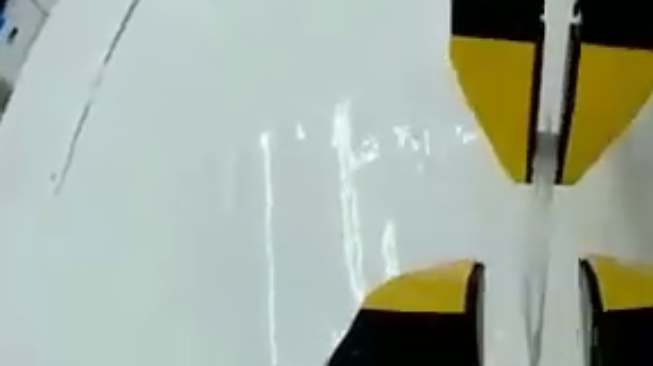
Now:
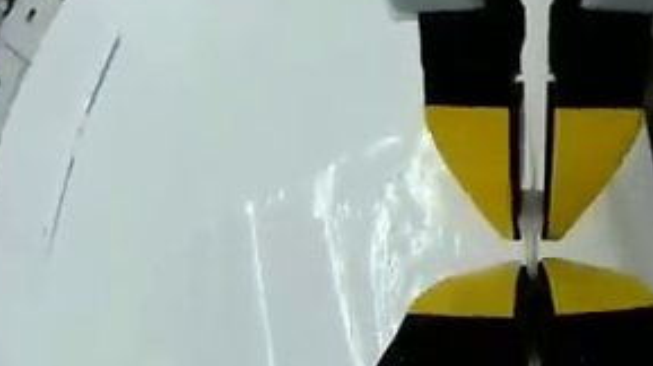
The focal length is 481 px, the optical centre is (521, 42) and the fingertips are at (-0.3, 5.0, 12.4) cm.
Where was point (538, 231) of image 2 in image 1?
[552, 176]
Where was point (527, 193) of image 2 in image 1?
[543, 135]
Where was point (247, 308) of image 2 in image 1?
[252, 253]
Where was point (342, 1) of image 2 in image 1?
out of view
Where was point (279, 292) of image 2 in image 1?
[286, 237]
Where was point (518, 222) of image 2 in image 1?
[532, 164]
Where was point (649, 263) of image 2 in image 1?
out of view
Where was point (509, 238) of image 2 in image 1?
[520, 181]
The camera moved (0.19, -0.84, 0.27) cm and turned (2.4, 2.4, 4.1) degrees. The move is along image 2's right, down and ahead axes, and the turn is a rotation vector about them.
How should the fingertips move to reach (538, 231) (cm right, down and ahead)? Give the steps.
In image 1: (552, 176)
Lens distortion: too large to triangulate
Depth ≈ 13.5 cm
Right of the camera ≈ 0.5 cm
Down from the camera ≈ 5.6 cm
From the fingertips = (right, down, depth) − fingertips = (0.5, 5.6, 13.5) − (-0.3, 5.0, 12.4) = (0.8, 0.6, 1.1) cm
Between the fingers? maybe
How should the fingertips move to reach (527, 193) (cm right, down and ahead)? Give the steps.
In image 1: (543, 135)
Lens distortion: too large to triangulate
Depth ≈ 13.6 cm
Right of the camera = (x − centre x) × depth / focal length = (527 − 521) × 13.6 / 481 = 0.2 cm
Down from the camera = (y − centre y) × depth / focal length = (193 − 42) × 13.6 / 481 = 4.3 cm
From the fingertips = (right, down, depth) − fingertips = (0.2, 4.3, 13.6) − (-0.3, 5.0, 12.4) = (0.5, -0.7, 1.2) cm
Between the fingers? maybe
